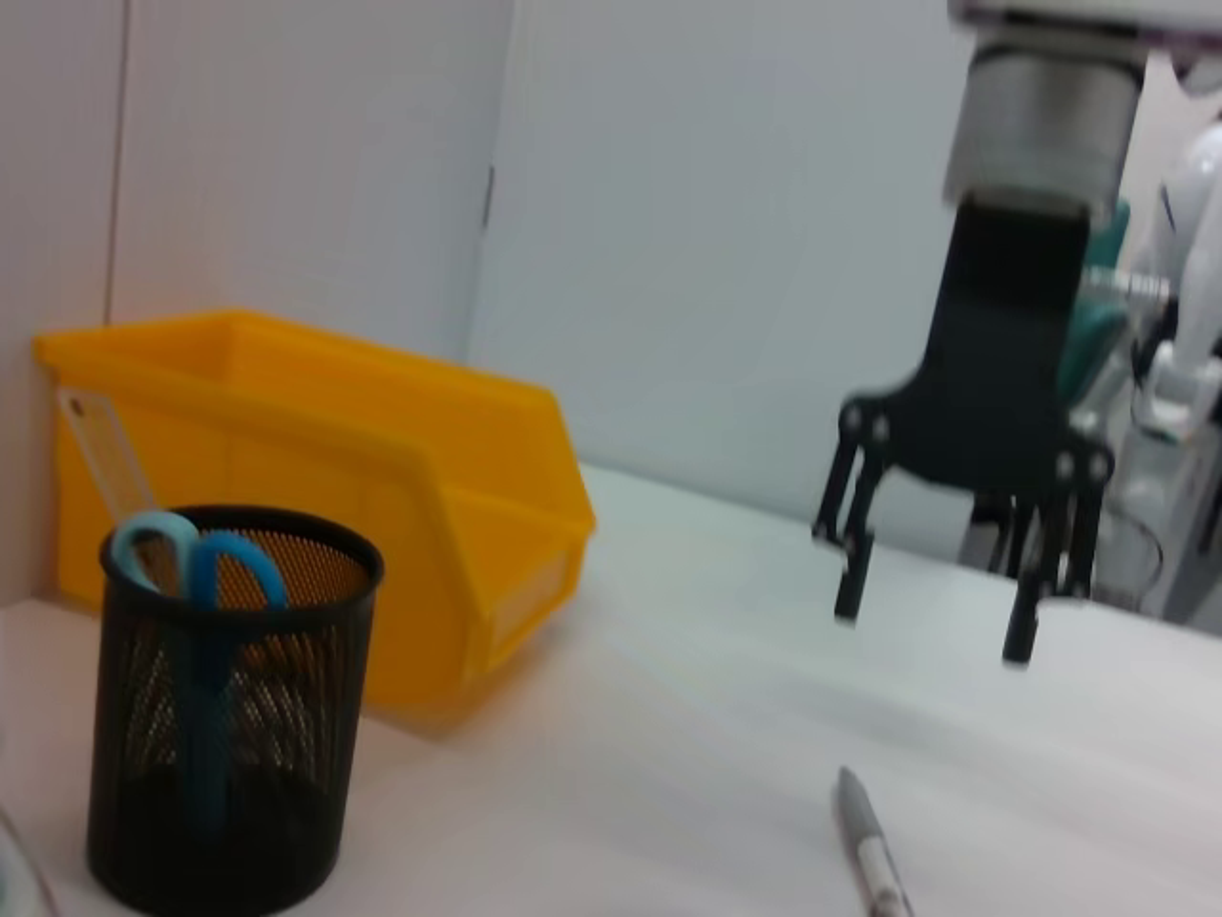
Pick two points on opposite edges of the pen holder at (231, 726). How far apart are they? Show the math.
Real size ~ 7.6 cm
Edges: (96, 706), (357, 718)
Size in the image = sqrt((357 - 96)**2 + (718 - 706)**2) = 261 px
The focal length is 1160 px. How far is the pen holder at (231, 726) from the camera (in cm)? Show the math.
Distance from the camera = focal length * real size / size in the image = 1160 * 7.6 / 261 = 33.8 cm
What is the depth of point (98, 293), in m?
0.52
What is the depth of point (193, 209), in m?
0.57
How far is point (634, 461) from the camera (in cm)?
90.3
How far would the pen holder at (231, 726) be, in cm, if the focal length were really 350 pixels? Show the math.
Distance from the camera = focal length * real size / size in the image = 350 * 7.6 / 261 = 10.2 cm
